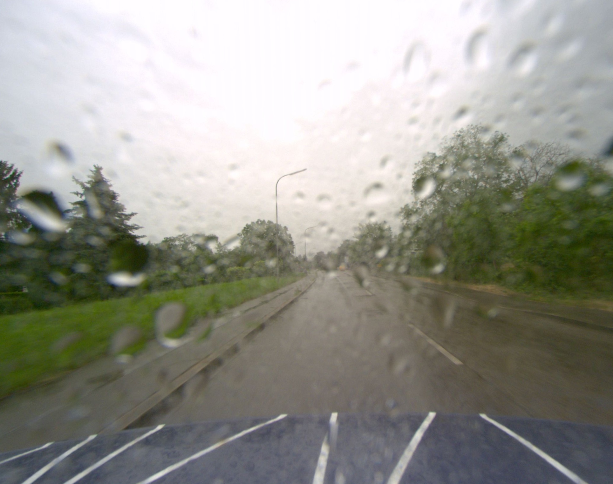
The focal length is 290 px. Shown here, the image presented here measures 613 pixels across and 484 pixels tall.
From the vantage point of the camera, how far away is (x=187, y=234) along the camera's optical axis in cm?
7660

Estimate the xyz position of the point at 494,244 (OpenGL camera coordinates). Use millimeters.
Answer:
(10880, -120, -15651)

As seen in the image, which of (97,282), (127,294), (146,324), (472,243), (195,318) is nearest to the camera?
(146,324)

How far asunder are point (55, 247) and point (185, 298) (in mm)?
12612

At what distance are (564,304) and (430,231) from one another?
94.0ft

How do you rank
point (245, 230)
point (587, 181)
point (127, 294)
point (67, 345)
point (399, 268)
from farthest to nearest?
point (245, 230) → point (399, 268) → point (127, 294) → point (587, 181) → point (67, 345)

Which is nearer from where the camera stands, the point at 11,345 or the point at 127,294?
the point at 11,345

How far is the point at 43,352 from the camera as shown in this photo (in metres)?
5.32

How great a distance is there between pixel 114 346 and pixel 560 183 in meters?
17.0

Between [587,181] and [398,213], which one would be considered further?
[398,213]

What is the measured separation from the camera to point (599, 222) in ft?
30.1

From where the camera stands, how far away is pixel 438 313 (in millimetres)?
8701

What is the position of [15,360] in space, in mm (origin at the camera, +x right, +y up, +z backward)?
(-4303, -1794, -4655)

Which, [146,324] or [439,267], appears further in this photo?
[439,267]

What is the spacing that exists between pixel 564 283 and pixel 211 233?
248 ft

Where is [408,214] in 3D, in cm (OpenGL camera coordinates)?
(1803, 474, -4936)

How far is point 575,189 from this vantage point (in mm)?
11876

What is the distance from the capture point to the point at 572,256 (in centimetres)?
1014

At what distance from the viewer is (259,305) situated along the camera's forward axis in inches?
464

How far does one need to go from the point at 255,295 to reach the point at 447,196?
3356 cm

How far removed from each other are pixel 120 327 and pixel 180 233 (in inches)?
3011

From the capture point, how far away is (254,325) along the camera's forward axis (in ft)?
25.5

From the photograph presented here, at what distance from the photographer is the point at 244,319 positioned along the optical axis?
29.1ft
